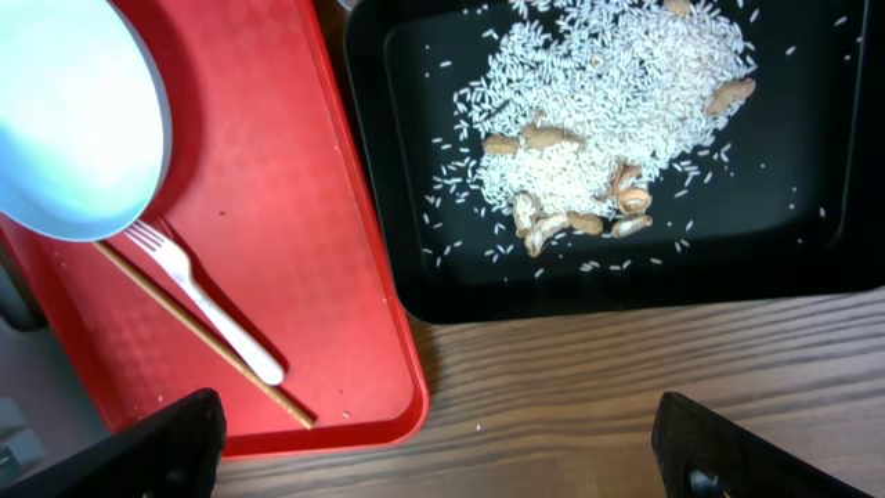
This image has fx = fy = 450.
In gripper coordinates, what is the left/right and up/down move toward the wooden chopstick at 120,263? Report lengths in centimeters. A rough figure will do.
Move 25 cm to the left and 8 cm down.
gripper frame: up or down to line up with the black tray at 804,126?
In the tool frame, pointing straight at the black tray at 804,126 requires the gripper to move up.
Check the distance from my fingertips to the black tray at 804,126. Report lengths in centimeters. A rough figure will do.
Roughly 26 cm.
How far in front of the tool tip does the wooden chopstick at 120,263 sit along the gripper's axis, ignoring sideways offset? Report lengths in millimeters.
The wooden chopstick at 120,263: 234 mm.
